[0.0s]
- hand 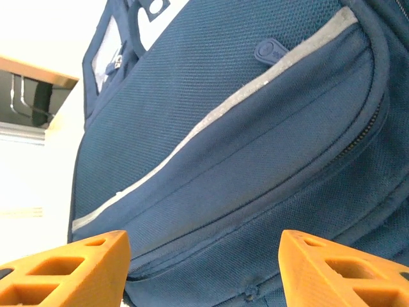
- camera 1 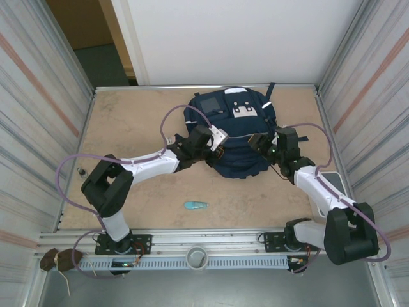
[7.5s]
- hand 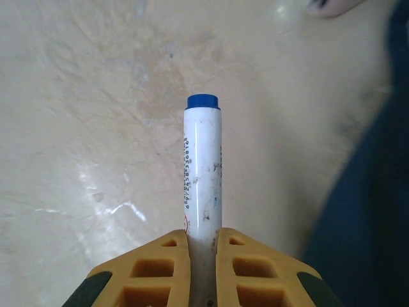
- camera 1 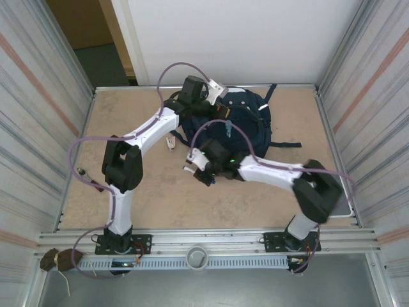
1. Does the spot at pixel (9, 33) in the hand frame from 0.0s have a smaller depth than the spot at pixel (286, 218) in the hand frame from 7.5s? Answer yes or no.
no
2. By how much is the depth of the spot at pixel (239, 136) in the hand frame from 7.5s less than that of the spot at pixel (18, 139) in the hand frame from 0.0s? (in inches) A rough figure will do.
23 inches
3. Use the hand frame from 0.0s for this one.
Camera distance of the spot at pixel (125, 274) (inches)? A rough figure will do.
4 inches
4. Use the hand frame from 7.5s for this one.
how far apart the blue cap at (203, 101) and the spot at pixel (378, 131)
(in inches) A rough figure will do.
6 inches
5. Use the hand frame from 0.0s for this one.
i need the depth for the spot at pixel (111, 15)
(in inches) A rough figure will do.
12 inches
